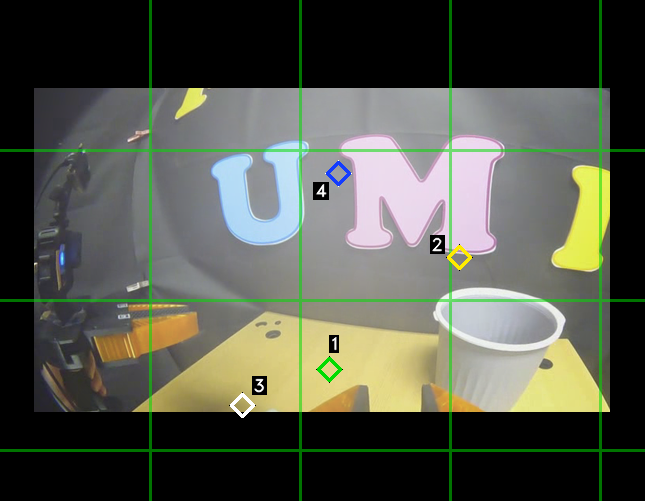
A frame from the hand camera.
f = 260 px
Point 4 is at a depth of 58.4 centimeters.
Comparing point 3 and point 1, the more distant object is point 1.
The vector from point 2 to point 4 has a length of 37.2 centimeters.
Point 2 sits 53.2 centimeters from the camera.
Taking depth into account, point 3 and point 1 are 26.4 centimeters apart.
